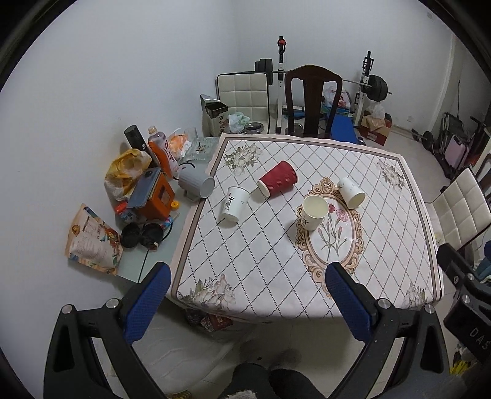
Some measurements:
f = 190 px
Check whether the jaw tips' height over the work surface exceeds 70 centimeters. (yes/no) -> No.
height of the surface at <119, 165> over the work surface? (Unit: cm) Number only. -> 18.7
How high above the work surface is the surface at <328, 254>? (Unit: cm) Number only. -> 0.0
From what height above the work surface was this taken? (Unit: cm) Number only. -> 47.4
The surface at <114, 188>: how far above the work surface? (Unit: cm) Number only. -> 14.2
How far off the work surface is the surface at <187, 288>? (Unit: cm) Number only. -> 0.0
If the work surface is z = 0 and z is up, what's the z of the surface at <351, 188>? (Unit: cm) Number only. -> 6.0
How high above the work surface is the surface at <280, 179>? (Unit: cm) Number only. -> 5.9
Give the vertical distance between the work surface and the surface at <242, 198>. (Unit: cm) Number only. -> 5.1
